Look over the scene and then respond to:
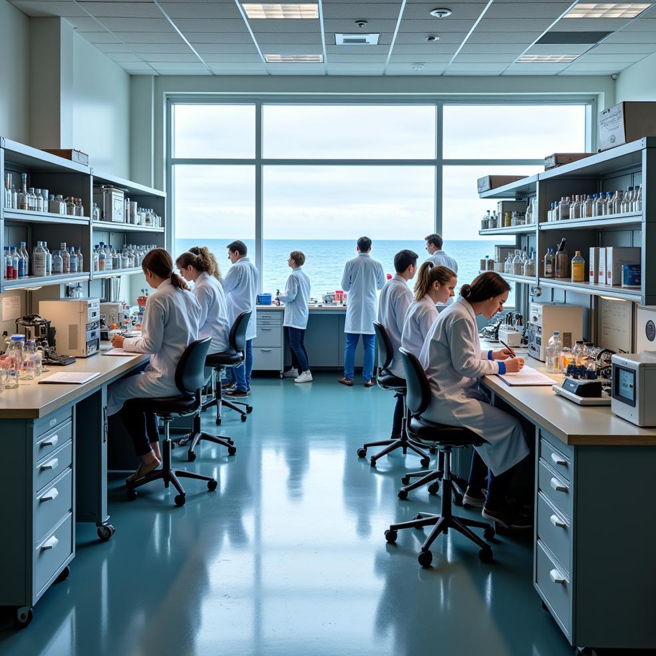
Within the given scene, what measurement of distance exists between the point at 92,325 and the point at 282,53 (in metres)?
3.94

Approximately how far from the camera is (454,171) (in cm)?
864

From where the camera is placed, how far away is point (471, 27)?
6246mm

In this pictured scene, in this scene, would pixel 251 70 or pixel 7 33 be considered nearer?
pixel 7 33

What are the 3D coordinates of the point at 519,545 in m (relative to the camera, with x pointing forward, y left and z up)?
(3.58, -0.93, -1.06)

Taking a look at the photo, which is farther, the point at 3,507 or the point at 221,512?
the point at 221,512

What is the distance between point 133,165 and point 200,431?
4.20m

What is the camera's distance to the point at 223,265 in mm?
10193

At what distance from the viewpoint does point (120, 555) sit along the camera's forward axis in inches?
133

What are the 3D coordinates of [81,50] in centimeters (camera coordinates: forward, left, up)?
(659, 221, 249)

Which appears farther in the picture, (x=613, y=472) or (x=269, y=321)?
(x=269, y=321)

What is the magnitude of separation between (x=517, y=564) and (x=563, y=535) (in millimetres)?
847

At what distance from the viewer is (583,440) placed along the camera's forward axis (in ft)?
8.05

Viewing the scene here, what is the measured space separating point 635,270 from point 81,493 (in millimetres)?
2782

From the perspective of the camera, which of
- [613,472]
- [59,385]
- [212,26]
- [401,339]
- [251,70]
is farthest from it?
[251,70]

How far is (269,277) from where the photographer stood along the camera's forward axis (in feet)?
30.6

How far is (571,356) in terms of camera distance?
3.88m

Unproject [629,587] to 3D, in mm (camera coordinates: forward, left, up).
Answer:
(2444, -1003, -865)

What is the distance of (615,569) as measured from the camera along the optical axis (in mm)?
2452

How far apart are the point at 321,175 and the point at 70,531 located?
6842 mm

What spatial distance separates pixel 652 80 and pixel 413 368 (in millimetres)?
5312

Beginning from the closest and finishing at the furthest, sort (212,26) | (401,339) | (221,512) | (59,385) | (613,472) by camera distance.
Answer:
1. (613,472)
2. (59,385)
3. (221,512)
4. (401,339)
5. (212,26)

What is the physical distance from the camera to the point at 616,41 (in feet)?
21.8
